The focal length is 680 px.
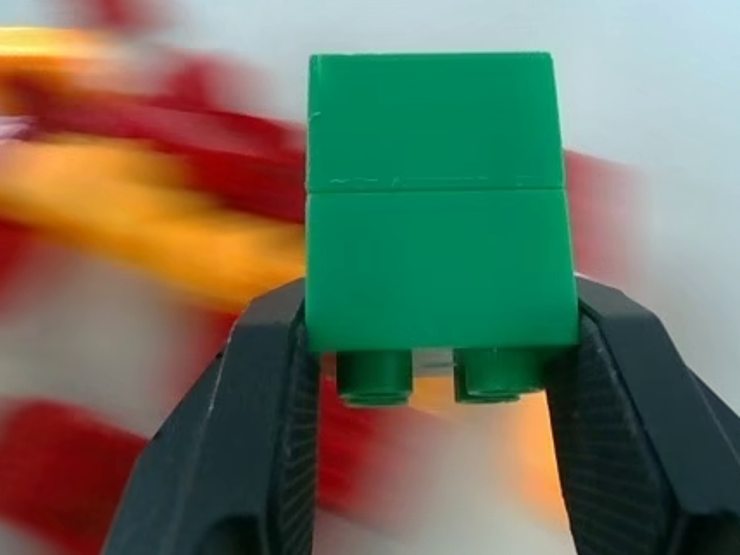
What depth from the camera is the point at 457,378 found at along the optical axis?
9.0 cm

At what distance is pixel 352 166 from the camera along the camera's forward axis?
0.284 ft

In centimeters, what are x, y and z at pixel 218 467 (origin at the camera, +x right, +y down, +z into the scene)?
(-1.3, 1.7, 6.2)

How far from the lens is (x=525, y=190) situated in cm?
8.5

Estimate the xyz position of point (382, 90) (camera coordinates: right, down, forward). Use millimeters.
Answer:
(2, -25, 90)

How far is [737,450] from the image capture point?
63 millimetres

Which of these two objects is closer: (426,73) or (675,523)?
(675,523)

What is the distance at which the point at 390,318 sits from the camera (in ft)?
0.264

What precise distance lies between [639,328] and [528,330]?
0.040 feet

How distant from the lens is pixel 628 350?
7.2 centimetres

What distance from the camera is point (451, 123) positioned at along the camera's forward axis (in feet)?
0.288

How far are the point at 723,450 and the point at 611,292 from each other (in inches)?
1.16

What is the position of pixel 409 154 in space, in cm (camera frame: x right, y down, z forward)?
(0.5, -1.6, 8.6)

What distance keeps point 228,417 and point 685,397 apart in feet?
0.146

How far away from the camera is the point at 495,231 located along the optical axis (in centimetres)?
8.3

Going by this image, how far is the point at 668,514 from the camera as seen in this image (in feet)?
0.196

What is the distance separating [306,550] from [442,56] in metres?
0.064

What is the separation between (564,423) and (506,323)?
17 mm

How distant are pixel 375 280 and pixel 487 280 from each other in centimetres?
1.3
